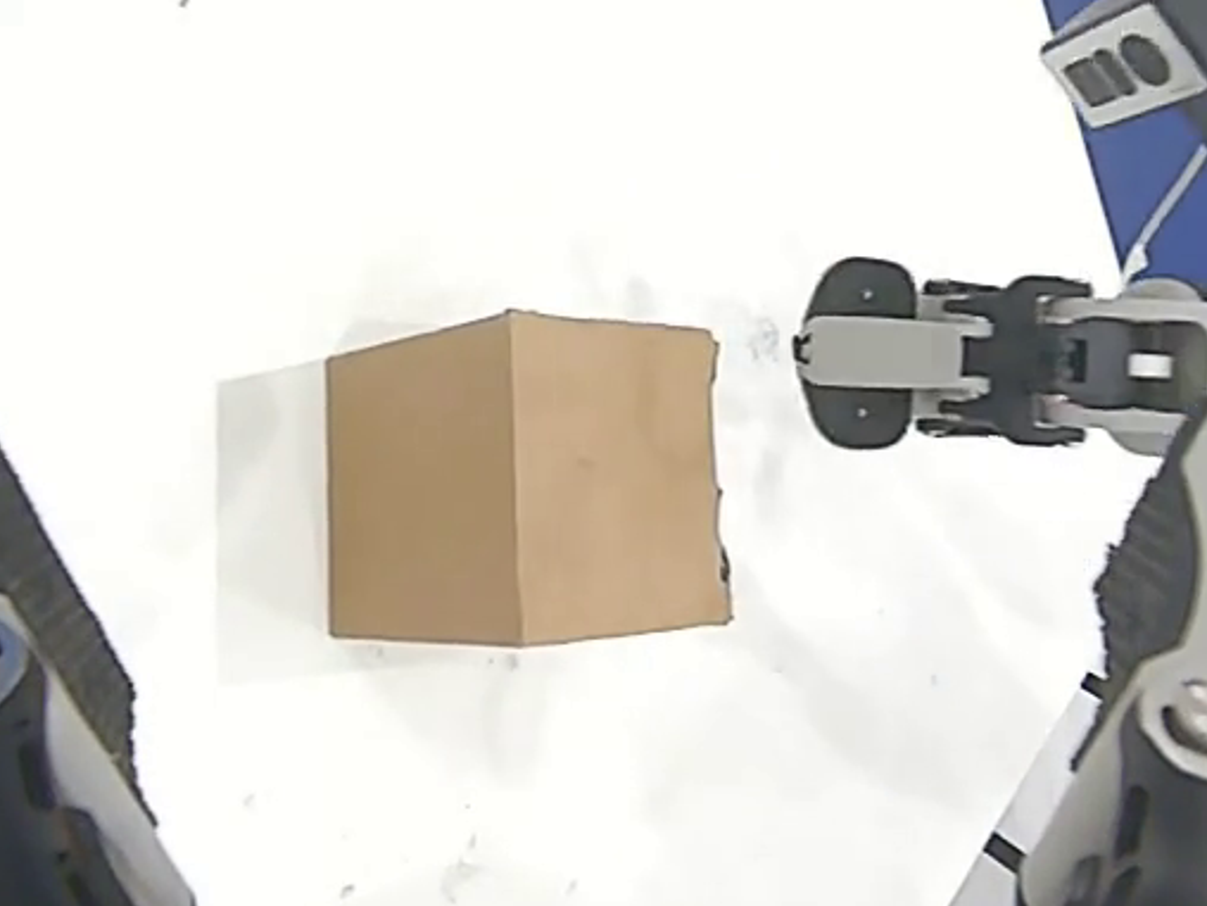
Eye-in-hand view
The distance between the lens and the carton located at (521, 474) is 28 centimetres.
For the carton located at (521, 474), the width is 11 centimetres.
